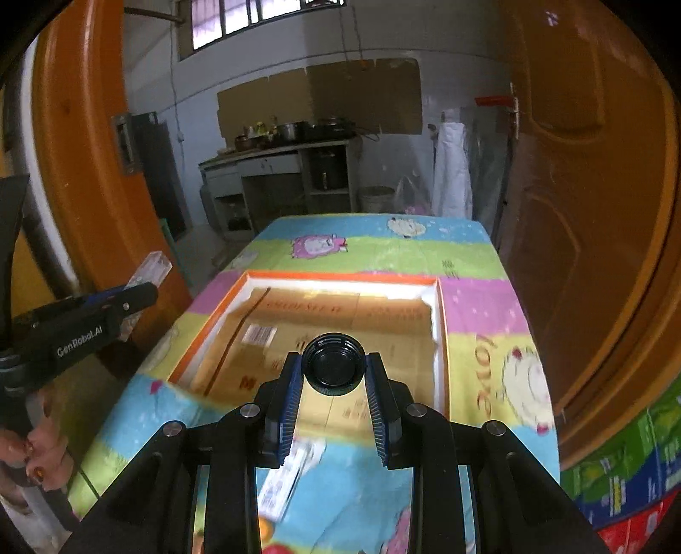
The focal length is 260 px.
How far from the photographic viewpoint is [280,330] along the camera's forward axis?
0.337m

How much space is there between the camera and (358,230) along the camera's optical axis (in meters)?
0.567

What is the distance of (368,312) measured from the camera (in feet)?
1.150

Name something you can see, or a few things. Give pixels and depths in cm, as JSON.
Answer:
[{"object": "black bottle cap", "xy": [334, 369], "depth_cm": 12.0}, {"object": "cartoon tablecloth", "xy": [481, 307], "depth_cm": 33.8}]

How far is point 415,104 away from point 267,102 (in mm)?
1246

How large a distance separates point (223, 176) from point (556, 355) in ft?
7.249

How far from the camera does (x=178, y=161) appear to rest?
2.268 metres

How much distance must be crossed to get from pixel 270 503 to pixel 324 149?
1854 mm

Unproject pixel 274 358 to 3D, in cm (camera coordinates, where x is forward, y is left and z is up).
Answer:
(30.1, 7.3, -8.0)

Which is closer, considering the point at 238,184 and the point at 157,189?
the point at 238,184

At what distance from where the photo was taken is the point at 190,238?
2.455 m

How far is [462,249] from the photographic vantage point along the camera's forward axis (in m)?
0.470

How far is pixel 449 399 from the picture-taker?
0.676ft

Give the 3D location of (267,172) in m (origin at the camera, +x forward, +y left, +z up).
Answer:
(1.696, 0.489, 0.848)

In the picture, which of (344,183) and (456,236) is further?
(344,183)

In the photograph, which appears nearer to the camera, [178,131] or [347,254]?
[347,254]

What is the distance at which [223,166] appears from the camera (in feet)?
5.649

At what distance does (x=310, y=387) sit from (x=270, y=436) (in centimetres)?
20.6
